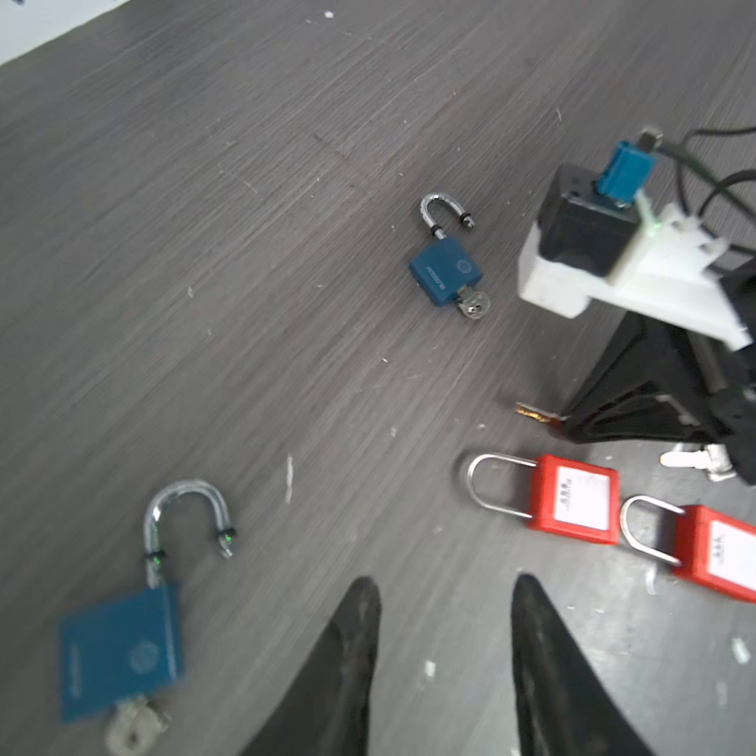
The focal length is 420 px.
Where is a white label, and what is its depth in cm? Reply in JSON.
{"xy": [583, 489], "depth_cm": 23.6}
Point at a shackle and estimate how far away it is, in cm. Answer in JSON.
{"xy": [188, 486], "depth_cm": 22.1}
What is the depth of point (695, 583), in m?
0.249
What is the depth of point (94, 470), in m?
0.220
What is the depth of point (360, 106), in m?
0.334
